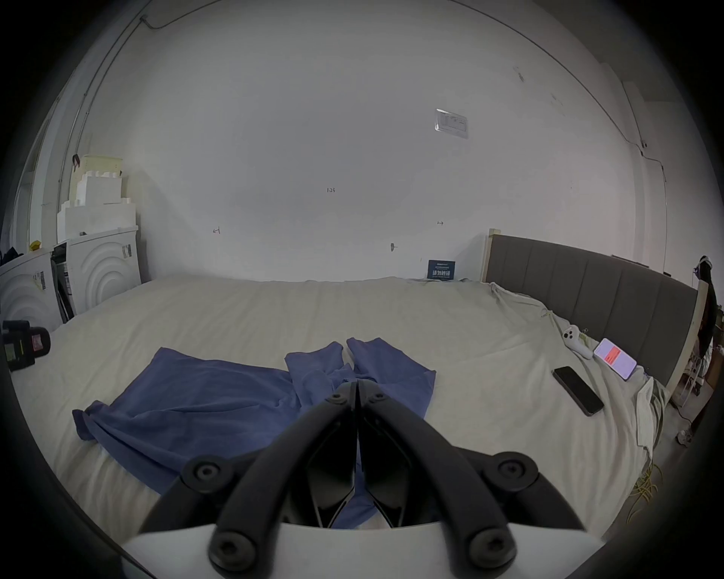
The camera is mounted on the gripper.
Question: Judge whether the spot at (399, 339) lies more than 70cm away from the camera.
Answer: No

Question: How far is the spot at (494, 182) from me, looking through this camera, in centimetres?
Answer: About 107.5cm

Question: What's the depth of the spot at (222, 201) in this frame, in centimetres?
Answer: About 93.7cm

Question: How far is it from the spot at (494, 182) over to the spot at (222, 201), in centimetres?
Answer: About 160.0cm

